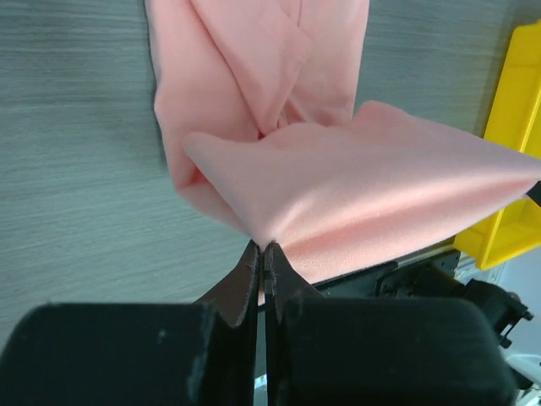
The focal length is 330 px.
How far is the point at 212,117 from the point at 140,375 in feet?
0.897

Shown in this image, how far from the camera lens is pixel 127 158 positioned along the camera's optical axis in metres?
0.265

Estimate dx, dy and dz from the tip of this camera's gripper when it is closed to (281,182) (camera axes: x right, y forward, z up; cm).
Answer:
(0.9, 2.1, 3.0)

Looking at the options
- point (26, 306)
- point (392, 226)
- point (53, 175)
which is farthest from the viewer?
point (26, 306)

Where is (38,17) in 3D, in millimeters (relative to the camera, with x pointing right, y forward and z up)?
(-148, 209, 119)

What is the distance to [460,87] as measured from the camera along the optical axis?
1.437ft

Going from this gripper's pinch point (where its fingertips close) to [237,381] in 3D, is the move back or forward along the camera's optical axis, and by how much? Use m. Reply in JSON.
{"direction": "back", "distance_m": 0.089}

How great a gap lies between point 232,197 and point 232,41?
16.6cm

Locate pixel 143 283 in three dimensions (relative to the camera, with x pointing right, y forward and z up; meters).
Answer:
(-0.120, 0.310, -0.074)

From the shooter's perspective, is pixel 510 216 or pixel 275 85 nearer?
pixel 275 85

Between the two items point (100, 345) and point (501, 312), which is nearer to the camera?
point (100, 345)

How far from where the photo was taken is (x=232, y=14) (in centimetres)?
26.0

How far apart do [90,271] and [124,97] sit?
149 millimetres

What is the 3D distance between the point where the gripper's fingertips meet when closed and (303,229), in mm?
20

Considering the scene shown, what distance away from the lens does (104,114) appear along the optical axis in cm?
24.6

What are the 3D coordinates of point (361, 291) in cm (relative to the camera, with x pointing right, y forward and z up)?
(13.2, 48.5, -12.7)

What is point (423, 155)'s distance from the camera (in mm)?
193

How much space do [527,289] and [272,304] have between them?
82.6cm

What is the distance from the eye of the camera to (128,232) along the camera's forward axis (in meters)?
0.286

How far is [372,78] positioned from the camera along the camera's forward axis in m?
0.359

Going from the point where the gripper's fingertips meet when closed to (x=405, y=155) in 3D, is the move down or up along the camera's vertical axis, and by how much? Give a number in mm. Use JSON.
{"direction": "up", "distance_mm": 47}

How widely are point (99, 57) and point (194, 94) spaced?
0.072m

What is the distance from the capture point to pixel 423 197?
18.7cm

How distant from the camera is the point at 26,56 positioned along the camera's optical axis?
212mm

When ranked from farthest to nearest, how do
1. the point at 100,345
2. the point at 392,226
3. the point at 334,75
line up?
the point at 334,75 > the point at 392,226 > the point at 100,345

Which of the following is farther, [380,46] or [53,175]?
[380,46]

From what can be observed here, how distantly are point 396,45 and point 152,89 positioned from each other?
266 mm
